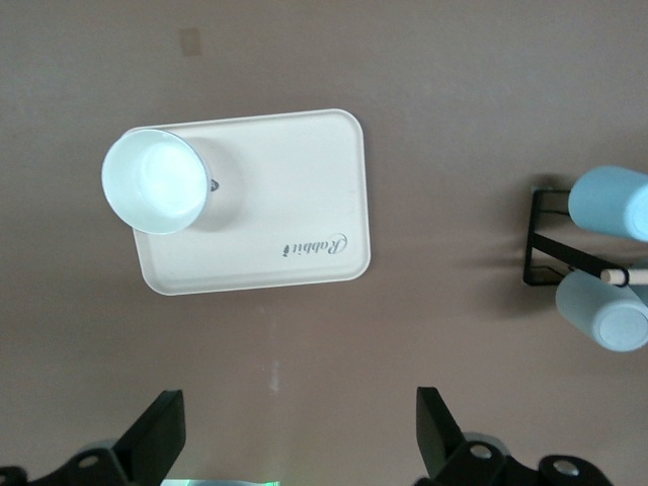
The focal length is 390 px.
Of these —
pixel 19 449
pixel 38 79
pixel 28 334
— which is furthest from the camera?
pixel 19 449

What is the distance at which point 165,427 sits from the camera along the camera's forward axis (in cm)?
13.3

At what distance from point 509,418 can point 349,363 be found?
26.7 centimetres

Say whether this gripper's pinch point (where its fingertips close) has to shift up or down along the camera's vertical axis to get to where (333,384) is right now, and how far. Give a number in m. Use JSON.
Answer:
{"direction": "down", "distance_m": 0.141}

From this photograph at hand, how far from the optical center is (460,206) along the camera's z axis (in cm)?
51.9

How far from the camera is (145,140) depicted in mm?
452

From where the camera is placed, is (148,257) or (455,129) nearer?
(455,129)

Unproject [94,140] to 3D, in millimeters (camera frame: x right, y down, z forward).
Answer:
(-293, -135, 491)

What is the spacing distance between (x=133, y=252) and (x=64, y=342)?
177 millimetres

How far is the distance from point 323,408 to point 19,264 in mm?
472

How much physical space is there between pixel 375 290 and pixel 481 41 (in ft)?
1.113

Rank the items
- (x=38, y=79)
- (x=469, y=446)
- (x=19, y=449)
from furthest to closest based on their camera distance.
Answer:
(x=19, y=449) > (x=38, y=79) > (x=469, y=446)

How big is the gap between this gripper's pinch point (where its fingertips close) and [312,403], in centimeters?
45.9

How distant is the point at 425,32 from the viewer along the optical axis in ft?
1.526

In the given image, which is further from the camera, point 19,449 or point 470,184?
point 19,449

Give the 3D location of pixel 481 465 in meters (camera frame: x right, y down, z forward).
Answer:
(0.039, 0.055, 0.098)

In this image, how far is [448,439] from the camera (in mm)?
114

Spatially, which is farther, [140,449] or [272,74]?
[272,74]

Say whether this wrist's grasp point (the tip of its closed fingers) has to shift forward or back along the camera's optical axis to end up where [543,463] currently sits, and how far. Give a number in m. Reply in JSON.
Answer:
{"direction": "back", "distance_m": 0.065}

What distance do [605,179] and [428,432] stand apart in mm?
398

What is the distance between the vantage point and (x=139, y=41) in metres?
0.463

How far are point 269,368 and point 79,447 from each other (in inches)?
13.00

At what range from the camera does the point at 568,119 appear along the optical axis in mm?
493

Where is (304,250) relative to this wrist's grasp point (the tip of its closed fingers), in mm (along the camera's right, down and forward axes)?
(-20, -58, 365)

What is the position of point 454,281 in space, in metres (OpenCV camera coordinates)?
(0.177, 0.048, 0.545)

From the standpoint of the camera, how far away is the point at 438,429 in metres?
0.118

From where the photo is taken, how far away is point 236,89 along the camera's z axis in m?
0.478
